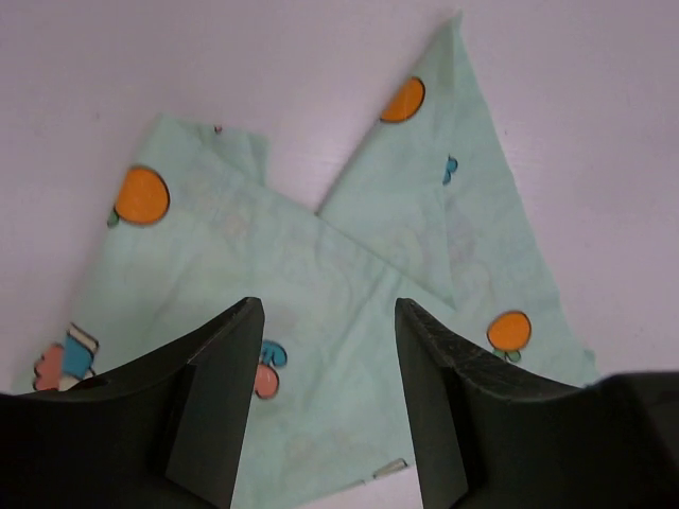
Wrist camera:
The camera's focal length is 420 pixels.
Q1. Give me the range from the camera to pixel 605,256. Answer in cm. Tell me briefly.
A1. 32.0 centimeters, roughly.

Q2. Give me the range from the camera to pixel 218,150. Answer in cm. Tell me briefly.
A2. 26.7 centimeters, roughly.

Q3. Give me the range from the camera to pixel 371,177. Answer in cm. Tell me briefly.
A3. 28.2 centimeters, roughly.

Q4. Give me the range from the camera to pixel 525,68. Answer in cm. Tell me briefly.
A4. 29.7 centimeters, roughly.

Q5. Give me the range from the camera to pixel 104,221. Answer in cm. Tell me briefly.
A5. 26.0 centimeters, roughly.

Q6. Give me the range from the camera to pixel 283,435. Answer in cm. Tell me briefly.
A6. 29.0 centimeters, roughly.

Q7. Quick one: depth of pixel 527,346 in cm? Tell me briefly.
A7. It's roughly 31.4 centimeters from the lens.

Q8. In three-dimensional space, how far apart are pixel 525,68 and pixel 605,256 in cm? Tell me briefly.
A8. Around 15.5 centimeters.

